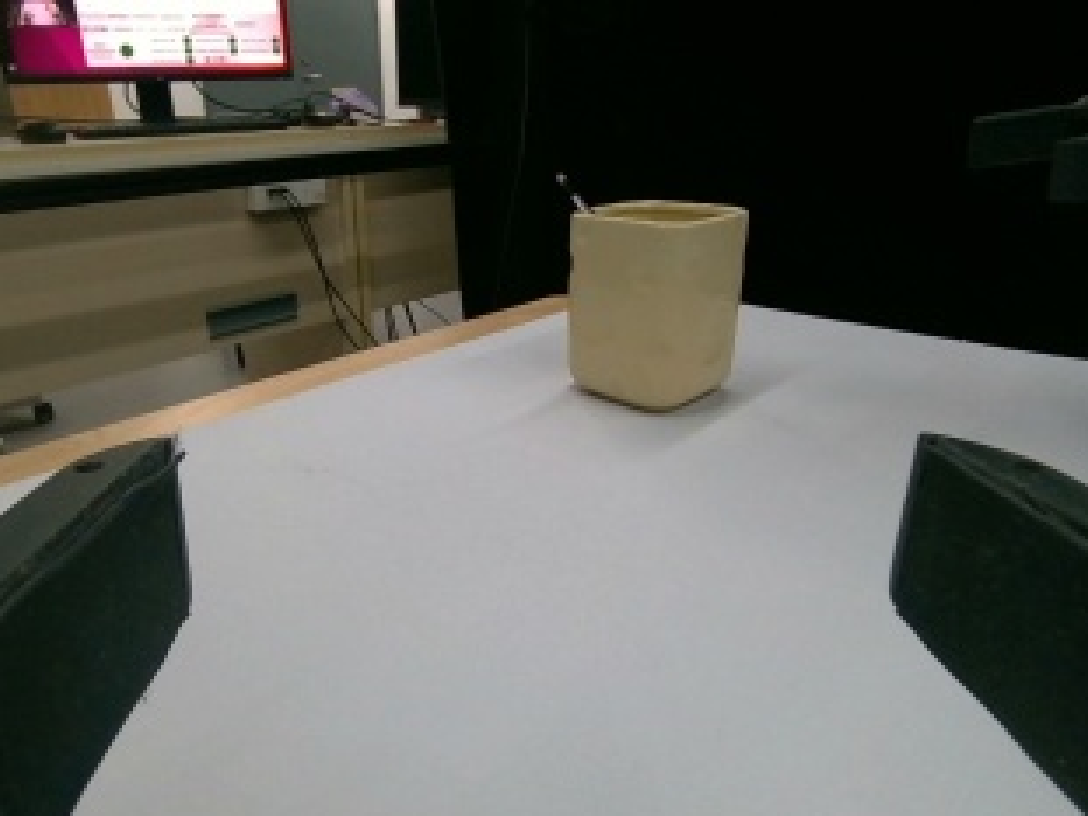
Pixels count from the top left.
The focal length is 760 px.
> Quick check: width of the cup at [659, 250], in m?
0.093 metres
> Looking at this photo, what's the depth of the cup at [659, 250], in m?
0.401 metres
